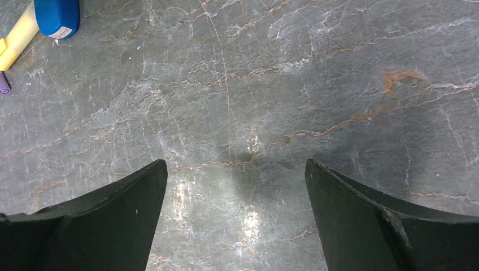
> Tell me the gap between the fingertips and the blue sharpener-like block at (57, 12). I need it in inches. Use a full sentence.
From the fingertips, the distance to the blue sharpener-like block at (57, 12) comes to 9.6 in.
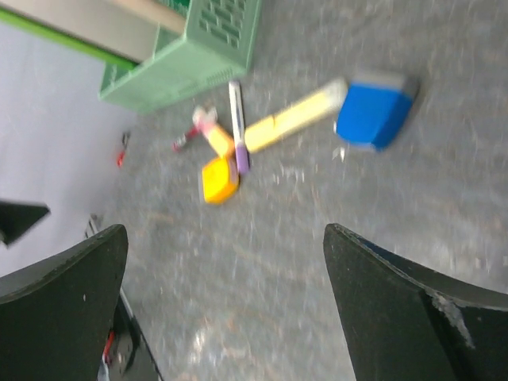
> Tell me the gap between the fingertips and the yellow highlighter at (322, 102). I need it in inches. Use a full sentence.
From the fingertips, the distance to the yellow highlighter at (322, 102) comes to 7.3 in.
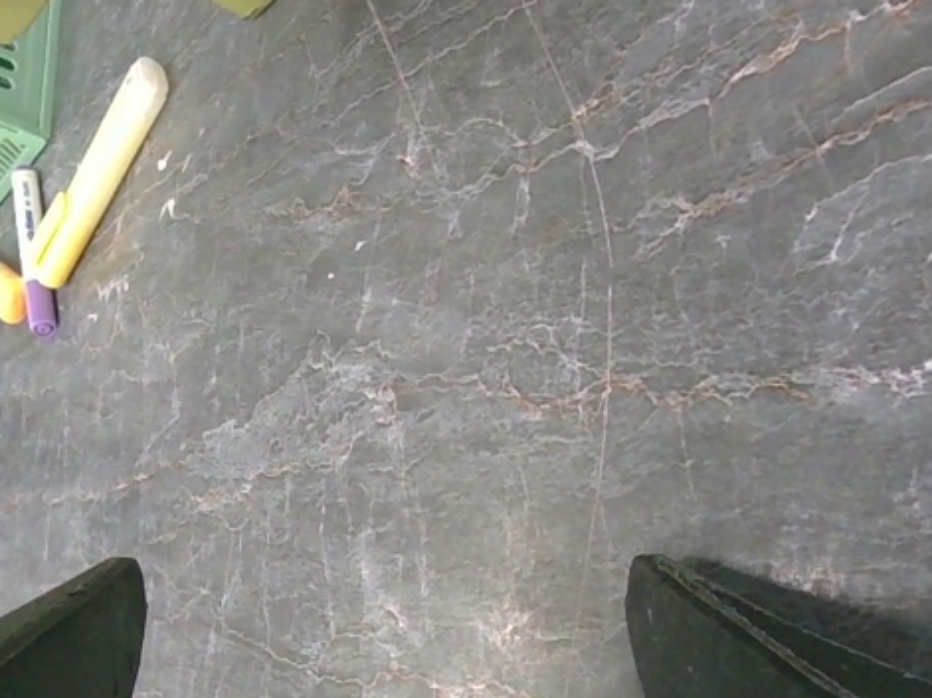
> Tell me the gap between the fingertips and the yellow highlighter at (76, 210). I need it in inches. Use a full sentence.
From the fingertips, the distance to the yellow highlighter at (76, 210) comes to 11.8 in.
